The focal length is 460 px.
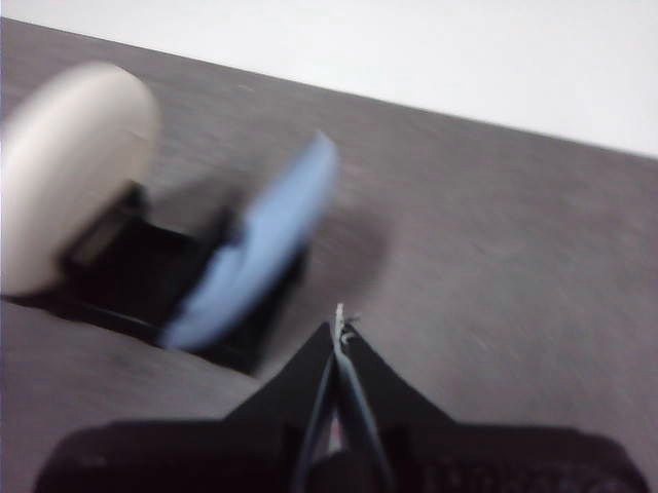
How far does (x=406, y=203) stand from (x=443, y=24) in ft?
0.868

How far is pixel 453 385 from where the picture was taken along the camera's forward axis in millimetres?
386

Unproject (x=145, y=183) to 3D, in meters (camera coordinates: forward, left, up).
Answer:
(0.536, 0.221, 0.071)

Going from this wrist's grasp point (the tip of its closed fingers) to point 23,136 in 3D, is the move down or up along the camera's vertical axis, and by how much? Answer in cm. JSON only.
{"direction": "up", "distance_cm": 9.1}

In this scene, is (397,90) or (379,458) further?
(397,90)

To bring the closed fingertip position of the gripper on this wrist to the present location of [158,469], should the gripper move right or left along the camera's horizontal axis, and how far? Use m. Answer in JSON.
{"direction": "left", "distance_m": 0.020}

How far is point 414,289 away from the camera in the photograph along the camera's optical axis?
1.499 ft

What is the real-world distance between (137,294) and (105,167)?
0.124m

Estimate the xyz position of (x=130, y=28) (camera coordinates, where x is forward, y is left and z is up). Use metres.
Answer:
(0.757, 0.336, 0.353)

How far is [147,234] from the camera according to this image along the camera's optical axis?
46.0 cm

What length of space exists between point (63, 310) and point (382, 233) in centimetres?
31.1

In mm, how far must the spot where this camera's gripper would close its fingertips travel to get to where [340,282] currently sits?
321

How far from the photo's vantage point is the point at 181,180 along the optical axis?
0.546 m

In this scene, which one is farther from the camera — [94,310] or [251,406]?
[94,310]

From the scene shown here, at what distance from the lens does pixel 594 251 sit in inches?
20.34

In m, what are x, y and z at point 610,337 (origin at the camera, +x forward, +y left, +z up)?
(0.436, -0.255, -0.087)

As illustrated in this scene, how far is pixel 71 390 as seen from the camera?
35.5 centimetres

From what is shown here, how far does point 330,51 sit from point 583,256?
448 millimetres

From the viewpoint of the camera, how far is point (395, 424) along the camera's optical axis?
0.255 ft

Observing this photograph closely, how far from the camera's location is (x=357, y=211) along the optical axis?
1.740 ft

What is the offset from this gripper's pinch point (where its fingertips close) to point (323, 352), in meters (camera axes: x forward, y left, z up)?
(-0.027, 0.003, 0.001)

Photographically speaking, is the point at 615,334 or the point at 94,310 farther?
the point at 615,334

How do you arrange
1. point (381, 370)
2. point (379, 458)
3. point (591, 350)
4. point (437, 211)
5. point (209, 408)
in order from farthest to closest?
1. point (437, 211)
2. point (591, 350)
3. point (209, 408)
4. point (381, 370)
5. point (379, 458)

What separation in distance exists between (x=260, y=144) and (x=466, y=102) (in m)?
0.309

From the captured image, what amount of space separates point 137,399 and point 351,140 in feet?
1.366

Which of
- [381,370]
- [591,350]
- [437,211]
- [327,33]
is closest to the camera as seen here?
[381,370]

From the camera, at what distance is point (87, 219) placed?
0.368 m
